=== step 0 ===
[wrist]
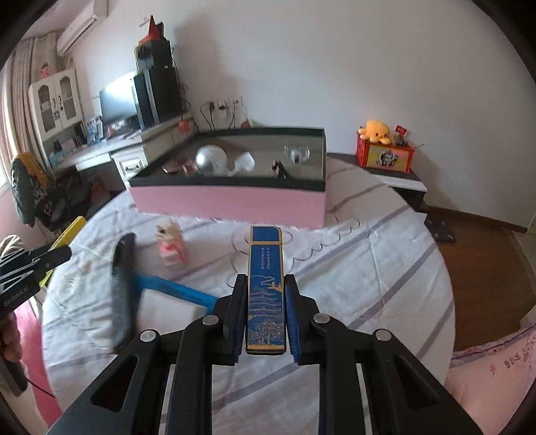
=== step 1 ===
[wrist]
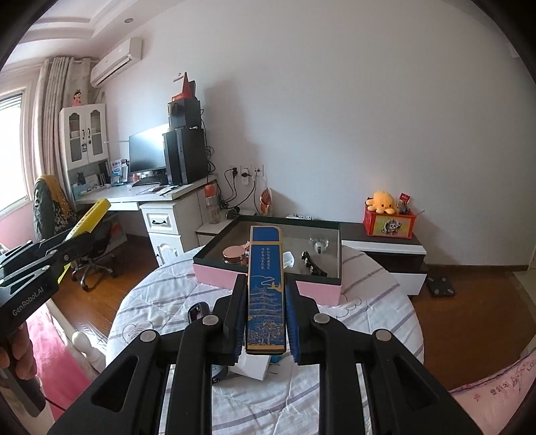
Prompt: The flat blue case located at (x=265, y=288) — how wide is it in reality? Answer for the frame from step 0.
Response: 18mm.

